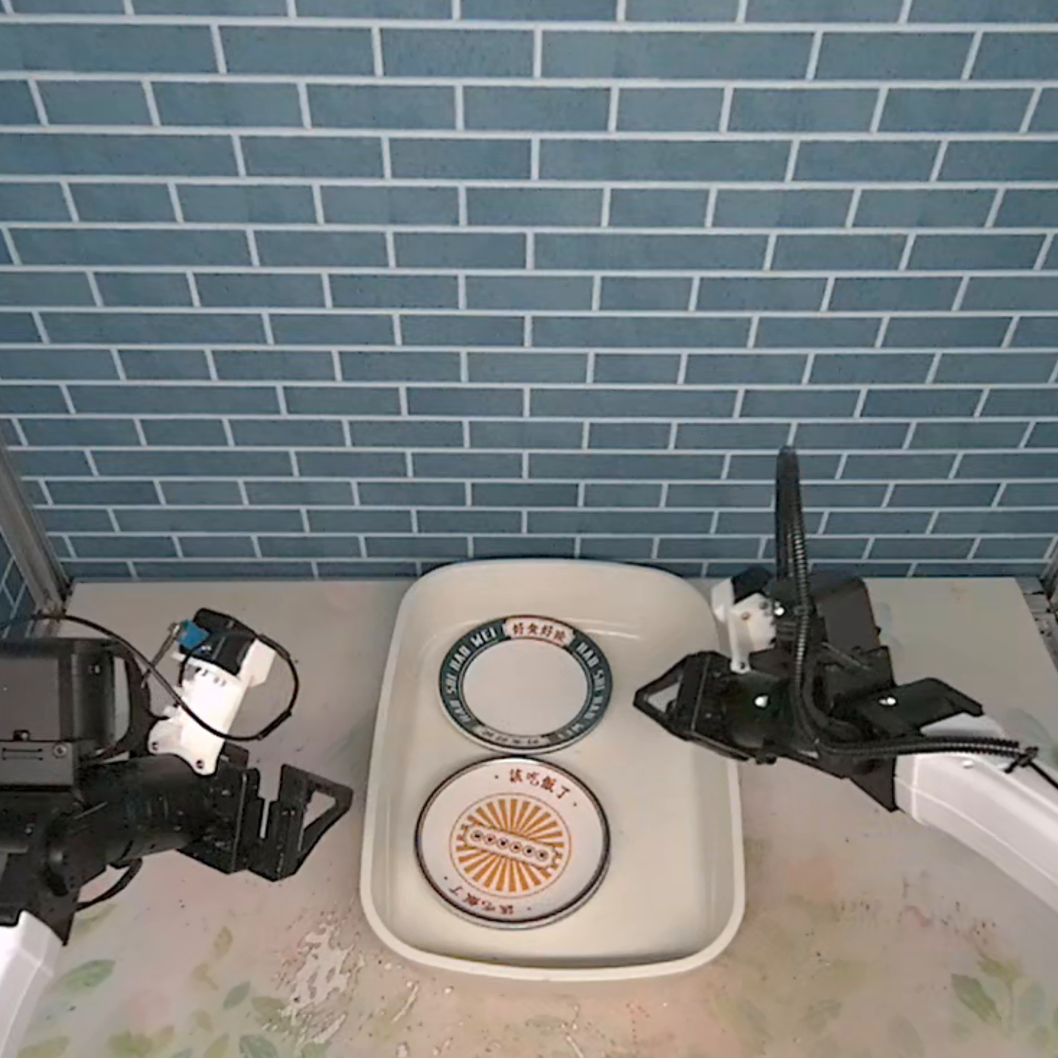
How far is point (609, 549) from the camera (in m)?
1.245
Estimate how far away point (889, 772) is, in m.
0.648
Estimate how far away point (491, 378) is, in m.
1.067
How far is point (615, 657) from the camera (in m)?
1.140
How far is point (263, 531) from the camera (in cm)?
123.0
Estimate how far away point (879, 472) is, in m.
1.159
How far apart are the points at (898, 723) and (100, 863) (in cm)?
46.0
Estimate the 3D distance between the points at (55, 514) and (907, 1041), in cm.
102.4
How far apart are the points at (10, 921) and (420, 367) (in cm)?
73.4
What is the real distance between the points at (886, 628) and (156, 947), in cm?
84.3
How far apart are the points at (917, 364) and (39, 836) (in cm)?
91.9
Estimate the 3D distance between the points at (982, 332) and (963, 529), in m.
0.261
